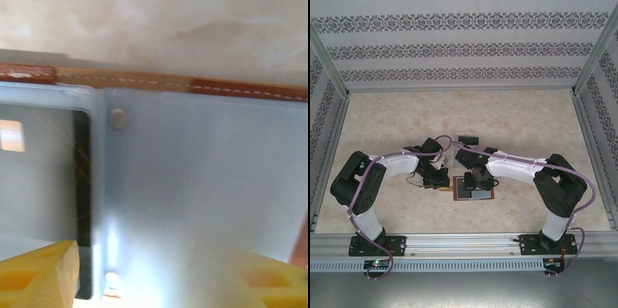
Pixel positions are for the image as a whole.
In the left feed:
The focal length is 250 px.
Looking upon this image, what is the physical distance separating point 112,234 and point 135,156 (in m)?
0.036

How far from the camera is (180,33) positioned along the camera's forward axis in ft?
0.261

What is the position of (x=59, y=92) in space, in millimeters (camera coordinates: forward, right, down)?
(76, -29, -19)

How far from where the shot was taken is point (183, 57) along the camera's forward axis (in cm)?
8.2

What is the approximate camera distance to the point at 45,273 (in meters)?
0.064

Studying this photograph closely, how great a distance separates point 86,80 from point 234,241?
0.083 meters

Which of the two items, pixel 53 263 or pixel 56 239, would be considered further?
pixel 56 239

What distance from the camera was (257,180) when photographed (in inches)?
3.66

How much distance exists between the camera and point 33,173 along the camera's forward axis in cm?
8.6

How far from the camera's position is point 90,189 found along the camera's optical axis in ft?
0.289

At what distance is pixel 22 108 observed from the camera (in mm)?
78

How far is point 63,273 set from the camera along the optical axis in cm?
7.3

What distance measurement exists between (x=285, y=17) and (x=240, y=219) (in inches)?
2.72

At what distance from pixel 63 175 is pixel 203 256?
54mm

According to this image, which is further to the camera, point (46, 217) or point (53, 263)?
point (46, 217)

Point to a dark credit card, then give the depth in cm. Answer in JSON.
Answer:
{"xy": [13, 186], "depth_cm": 8.9}

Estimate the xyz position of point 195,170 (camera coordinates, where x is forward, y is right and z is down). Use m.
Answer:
(0.092, 0.015, 0.006)
